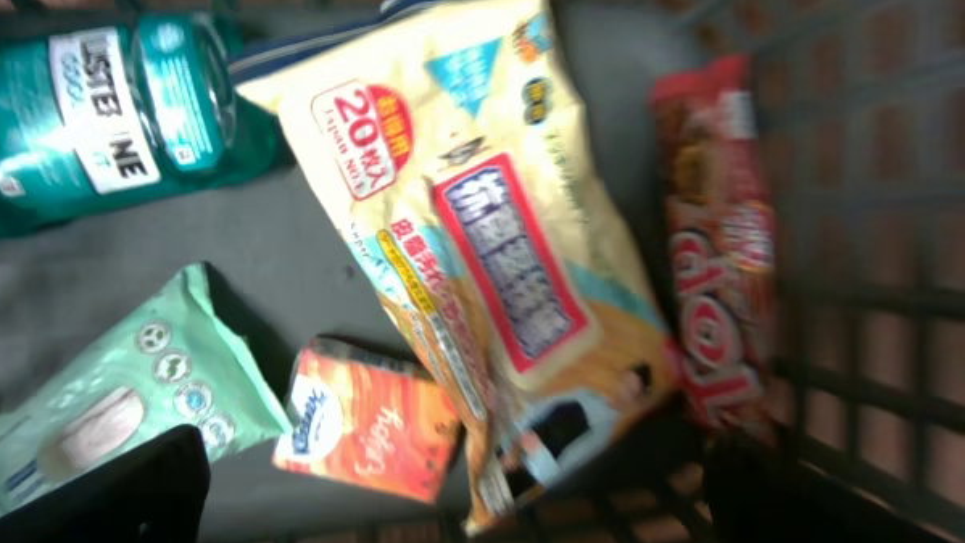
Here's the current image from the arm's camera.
Input: Would moving the green packet at (165, 376) rightward in the camera view bring it horizontally closer to the red printed snack packet at (716, 202)?
Output: yes
Input: If you covered the half of the photo that doesn't show the red printed snack packet at (716, 202), which half would stay visible, left or right?
Output: right
Input: Sweeping upward from the bottom border of the picture, would the green packet at (165, 376) be reached before the red printed snack packet at (716, 202)?
Output: yes
